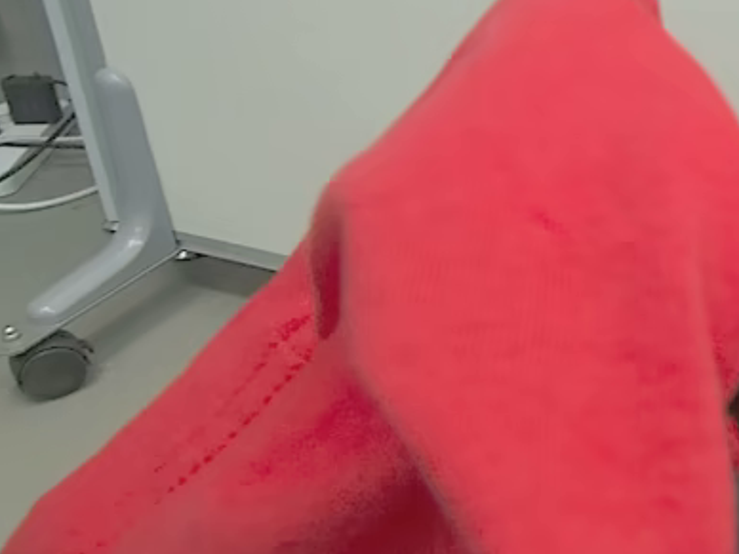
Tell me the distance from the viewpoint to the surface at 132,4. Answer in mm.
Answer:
roughly 919 millimetres
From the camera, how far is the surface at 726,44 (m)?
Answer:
roughly 0.621 metres
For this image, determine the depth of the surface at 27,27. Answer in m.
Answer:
roughly 1.975 metres
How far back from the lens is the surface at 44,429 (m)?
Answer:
roughly 0.935 metres
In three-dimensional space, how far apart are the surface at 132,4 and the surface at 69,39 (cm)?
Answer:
roughly 9.0 centimetres
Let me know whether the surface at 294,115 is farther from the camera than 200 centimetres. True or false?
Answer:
false
